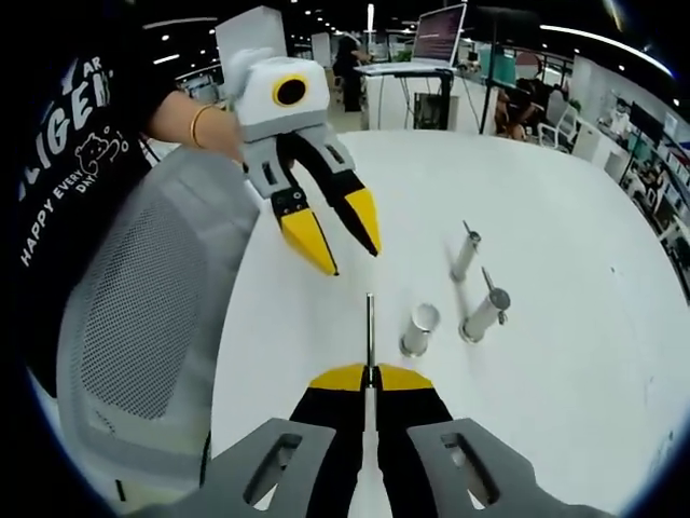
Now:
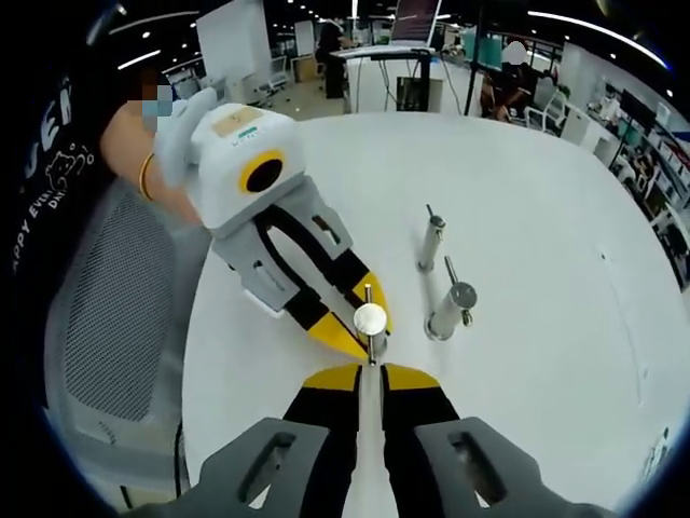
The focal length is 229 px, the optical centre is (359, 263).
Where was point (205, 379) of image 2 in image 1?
[239, 379]
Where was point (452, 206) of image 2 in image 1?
[478, 223]
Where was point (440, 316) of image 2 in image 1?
[474, 320]
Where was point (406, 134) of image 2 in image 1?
[433, 152]
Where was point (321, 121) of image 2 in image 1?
[350, 135]
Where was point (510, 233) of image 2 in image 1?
[530, 248]
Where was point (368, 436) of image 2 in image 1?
hidden
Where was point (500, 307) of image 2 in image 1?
[523, 314]
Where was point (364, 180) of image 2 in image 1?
[397, 195]
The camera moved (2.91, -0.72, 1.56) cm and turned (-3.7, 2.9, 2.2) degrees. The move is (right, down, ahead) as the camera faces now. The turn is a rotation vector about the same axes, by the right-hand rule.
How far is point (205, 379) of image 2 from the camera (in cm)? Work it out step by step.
Same point in image 1: (239, 379)
Lens distortion: too large to triangulate
Estimated depth ≈ 16.4 cm
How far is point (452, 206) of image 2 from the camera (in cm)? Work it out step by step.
Same point in image 1: (478, 223)
Lens distortion: too large to triangulate
Estimated depth ≈ 27.1 cm
